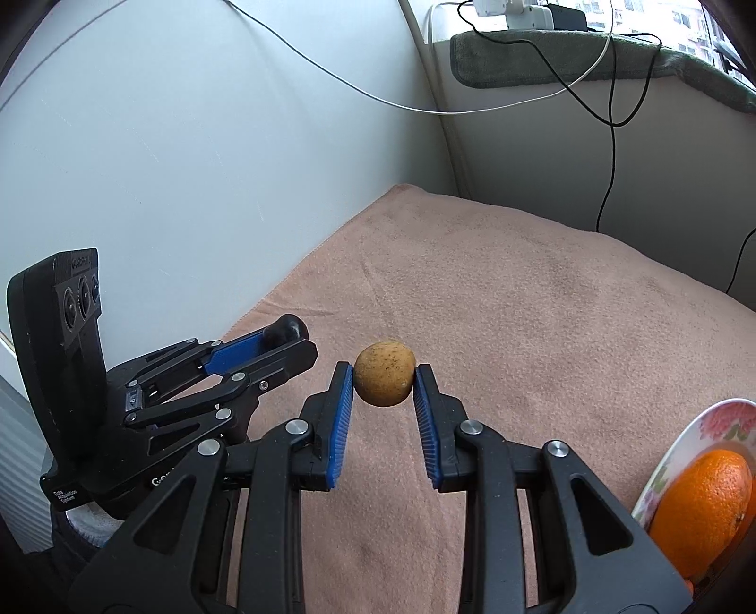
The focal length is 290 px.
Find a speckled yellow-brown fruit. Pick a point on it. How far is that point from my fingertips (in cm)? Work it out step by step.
Where the fingertips would meet: at (381, 378), depth ≈ 12.9 cm
Speckled yellow-brown fruit: at (385, 380), depth ≈ 11.0 cm
Ahead = object depth - fingertip depth = 11.0 - 12.9 = -1.9 cm
Right of the fingertips ≈ 0.1 cm
Down from the fingertips ≈ -0.4 cm
Straight-line distance = sqrt(ahead^2 + right^2 + down^2) = sqrt((-1.9)^2 + 0.1^2 + (-0.4)^2) = 1.9 cm
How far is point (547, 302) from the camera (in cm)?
19.8
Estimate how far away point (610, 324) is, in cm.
16.4
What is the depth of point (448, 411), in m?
0.086
